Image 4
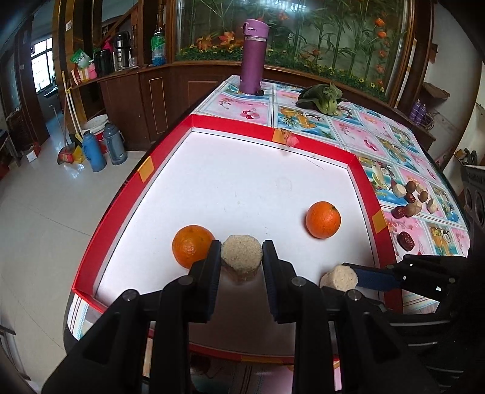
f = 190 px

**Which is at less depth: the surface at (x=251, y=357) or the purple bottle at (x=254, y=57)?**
the surface at (x=251, y=357)

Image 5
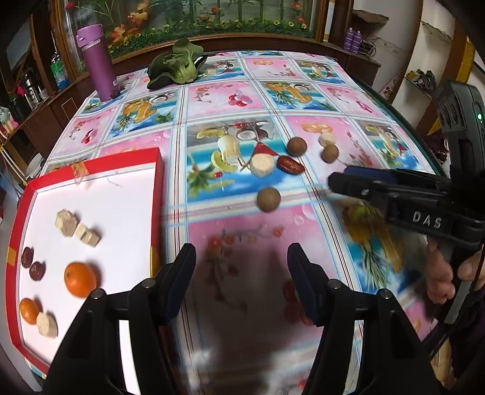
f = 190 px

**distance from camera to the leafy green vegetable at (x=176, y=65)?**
roughly 27.3 centimeters

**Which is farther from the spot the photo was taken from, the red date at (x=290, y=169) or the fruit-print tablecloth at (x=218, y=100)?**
the fruit-print tablecloth

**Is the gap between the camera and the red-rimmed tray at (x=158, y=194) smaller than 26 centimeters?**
yes

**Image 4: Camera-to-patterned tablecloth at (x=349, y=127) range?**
roughly 38.0 centimeters

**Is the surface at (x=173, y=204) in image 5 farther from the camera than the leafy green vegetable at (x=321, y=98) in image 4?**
no

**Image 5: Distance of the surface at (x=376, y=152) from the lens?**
roughly 22.4 centimeters

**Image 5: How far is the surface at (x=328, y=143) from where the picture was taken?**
roughly 21.1 centimeters

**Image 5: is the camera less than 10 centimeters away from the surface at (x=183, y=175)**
no

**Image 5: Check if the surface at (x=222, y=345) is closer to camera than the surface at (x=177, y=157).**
yes

